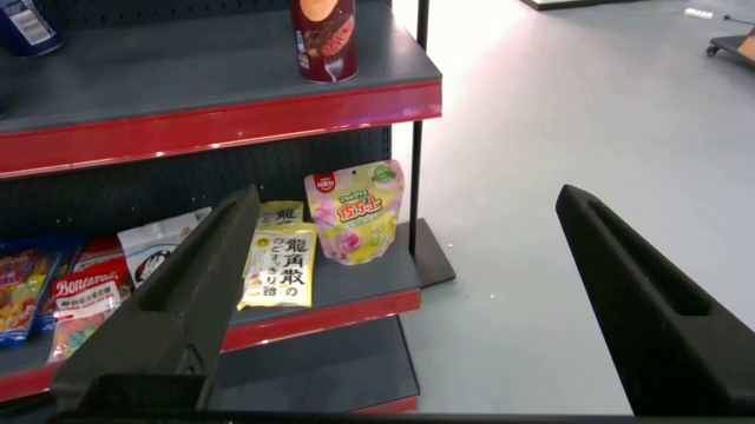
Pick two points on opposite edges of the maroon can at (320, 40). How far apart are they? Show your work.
True size ≈ 6.0 cm
Opposite edges: (297, 42), (354, 38)
Apparent size = √((354 − 297)² + (42 − 38)²) = 57 px
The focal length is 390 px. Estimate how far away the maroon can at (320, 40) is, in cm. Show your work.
Distance from the camera = focal length × true size ÷ apparent size = 390 × 6.0 ÷ 57 = 41.1 cm
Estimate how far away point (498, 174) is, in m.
1.90
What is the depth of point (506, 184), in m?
1.86
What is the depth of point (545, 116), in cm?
225.9
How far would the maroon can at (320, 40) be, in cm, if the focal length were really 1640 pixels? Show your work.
Distance from the camera = focal length × true size ÷ apparent size = 1640 × 6.0 ÷ 57 = 172.6 cm
